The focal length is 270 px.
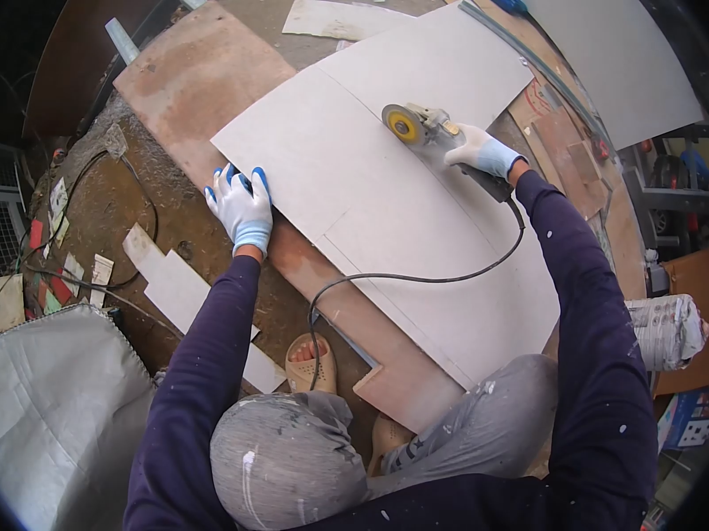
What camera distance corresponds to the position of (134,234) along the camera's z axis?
0.513 m

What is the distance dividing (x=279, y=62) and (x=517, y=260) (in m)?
0.708

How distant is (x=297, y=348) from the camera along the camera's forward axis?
587mm

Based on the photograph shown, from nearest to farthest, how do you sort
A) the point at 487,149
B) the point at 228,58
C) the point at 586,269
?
the point at 586,269, the point at 487,149, the point at 228,58

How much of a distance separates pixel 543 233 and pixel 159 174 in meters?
0.793

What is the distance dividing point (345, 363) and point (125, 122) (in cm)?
88.9

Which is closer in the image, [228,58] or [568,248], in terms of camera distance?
[568,248]

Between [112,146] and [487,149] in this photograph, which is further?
[112,146]

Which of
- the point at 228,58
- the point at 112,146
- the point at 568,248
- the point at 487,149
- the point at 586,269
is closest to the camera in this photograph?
the point at 586,269

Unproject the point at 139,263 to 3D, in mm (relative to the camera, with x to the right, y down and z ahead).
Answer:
(-534, -1, 523)

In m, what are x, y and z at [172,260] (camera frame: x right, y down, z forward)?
(-0.422, -0.010, 0.529)

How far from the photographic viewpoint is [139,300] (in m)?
0.531

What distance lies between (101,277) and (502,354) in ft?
3.510

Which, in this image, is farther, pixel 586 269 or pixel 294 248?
pixel 294 248

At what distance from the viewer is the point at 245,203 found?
0.409 m

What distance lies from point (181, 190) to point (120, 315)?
0.384 meters

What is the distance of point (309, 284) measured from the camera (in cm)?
49.5

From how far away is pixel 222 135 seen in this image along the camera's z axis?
1.397 feet

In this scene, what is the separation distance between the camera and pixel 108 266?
1.660 feet

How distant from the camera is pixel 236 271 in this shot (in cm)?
36.4

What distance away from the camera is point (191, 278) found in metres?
0.532

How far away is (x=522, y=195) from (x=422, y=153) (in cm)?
22.0

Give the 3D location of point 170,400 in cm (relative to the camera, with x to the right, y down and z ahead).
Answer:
(-16.6, 12.5, 18.3)
